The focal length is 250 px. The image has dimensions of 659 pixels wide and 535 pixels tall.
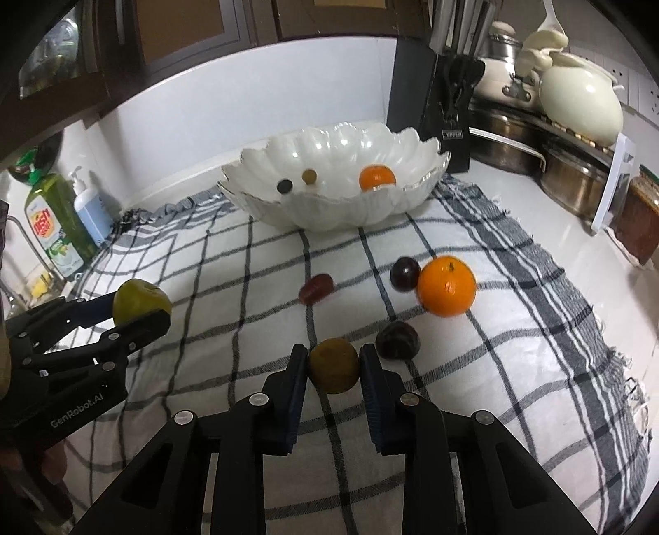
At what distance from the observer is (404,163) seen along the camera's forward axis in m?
0.323

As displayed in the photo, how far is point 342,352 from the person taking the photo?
110 millimetres

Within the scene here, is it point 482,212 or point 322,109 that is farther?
point 322,109

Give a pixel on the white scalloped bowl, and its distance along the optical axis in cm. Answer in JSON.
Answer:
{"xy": [288, 214], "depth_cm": 21.8}

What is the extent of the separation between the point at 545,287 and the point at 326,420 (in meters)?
0.224

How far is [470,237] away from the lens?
0.787 feet

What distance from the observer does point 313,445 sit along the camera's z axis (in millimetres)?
129

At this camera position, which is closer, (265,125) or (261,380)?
(261,380)

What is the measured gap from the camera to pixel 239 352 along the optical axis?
0.594 feet

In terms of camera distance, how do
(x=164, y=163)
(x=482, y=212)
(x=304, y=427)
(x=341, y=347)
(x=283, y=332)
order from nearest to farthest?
(x=341, y=347) < (x=304, y=427) < (x=283, y=332) < (x=482, y=212) < (x=164, y=163)

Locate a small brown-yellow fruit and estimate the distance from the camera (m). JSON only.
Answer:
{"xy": [334, 364], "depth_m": 0.105}

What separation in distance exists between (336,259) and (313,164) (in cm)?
22.1

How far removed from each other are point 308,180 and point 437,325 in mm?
268

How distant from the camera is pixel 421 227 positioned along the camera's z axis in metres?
0.259

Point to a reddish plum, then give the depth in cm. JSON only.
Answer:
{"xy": [316, 288], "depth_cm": 20.1}

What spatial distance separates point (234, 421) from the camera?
0.062m

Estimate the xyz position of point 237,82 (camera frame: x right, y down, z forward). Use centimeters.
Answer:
(-16.6, -34.7, 31.3)

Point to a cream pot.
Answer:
(581,103)

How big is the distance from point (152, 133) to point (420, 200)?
18.30 inches

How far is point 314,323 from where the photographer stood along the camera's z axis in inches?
7.57

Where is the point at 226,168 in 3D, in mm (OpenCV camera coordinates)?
(-139, -149, 286)
